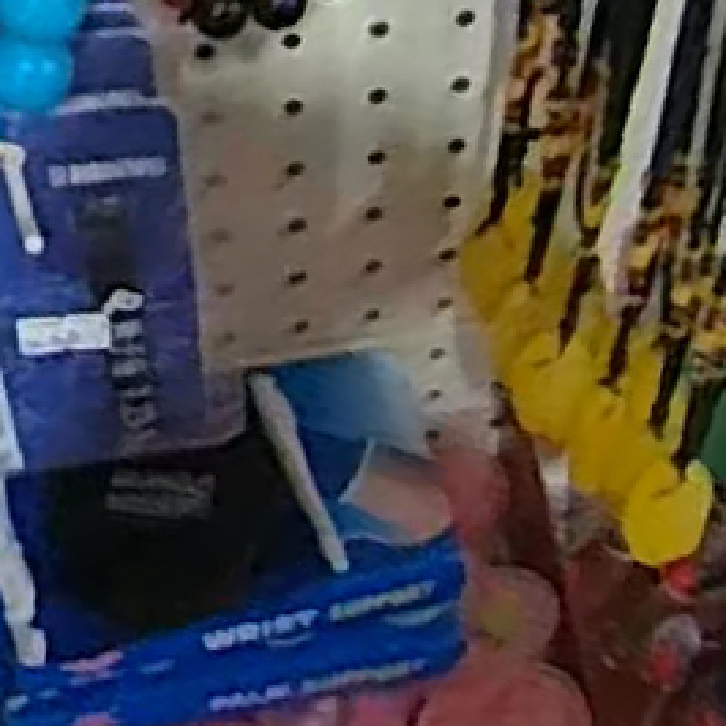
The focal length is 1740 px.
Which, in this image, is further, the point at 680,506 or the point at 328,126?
the point at 328,126

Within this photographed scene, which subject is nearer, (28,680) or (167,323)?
(167,323)

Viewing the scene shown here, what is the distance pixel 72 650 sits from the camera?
531 mm

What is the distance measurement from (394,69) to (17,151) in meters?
0.16

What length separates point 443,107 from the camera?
0.52 metres

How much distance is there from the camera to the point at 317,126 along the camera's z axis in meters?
0.52

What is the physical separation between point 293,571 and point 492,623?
88 mm

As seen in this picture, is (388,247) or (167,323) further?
(388,247)

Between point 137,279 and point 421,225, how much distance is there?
16.4 cm

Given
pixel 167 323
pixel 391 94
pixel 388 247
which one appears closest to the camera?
pixel 167 323

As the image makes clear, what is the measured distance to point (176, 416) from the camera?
0.45 m

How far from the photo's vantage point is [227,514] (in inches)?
21.08

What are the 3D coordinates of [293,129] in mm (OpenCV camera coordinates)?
(-20, -68, 515)

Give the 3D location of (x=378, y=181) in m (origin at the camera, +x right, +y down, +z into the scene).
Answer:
(0.005, -0.055, 0.537)

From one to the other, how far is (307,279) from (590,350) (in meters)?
0.12

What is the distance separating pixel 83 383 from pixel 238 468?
0.11 metres

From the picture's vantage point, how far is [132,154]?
38.3 cm

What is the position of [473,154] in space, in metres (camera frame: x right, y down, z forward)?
(0.033, -0.063, 0.531)

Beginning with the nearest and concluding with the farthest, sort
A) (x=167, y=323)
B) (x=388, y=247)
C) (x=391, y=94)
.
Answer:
(x=167, y=323) → (x=391, y=94) → (x=388, y=247)

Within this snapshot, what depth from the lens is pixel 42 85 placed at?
0.34 meters

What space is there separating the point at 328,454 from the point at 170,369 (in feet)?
0.46

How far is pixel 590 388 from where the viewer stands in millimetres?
481

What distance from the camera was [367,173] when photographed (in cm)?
53.3
